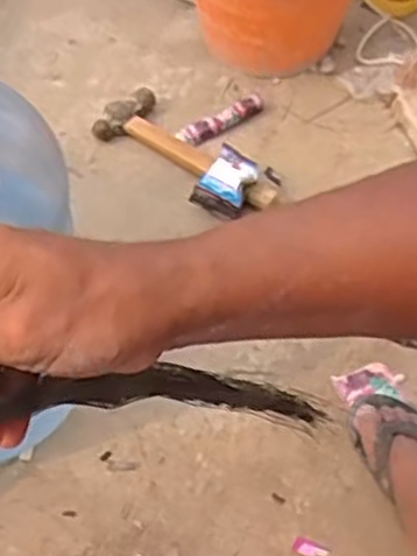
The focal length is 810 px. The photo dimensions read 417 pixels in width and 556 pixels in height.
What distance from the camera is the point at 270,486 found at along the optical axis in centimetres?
91.7

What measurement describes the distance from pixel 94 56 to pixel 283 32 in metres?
0.319

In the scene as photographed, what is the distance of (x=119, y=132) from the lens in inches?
48.08

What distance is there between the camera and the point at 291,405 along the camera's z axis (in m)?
0.747

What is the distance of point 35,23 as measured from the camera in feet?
4.620

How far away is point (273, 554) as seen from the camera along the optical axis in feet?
2.830

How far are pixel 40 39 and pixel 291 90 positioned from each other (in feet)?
1.394

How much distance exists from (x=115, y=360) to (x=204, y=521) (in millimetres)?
592

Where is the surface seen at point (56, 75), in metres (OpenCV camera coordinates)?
(-0.240, -0.319, 1.331)

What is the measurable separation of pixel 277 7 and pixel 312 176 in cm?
24.2

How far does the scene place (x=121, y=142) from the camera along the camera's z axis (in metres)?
1.218

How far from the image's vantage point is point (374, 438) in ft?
3.049

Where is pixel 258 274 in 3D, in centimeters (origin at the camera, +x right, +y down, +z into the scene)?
(2.1, -0.1, 34.3)

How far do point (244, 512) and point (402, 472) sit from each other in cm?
18.1

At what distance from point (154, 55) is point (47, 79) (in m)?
0.176

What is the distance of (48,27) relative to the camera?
4.607 ft

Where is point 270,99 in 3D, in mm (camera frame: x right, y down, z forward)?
(98, -276, 1302)

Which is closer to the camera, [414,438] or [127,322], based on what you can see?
[127,322]

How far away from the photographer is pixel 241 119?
1254 millimetres
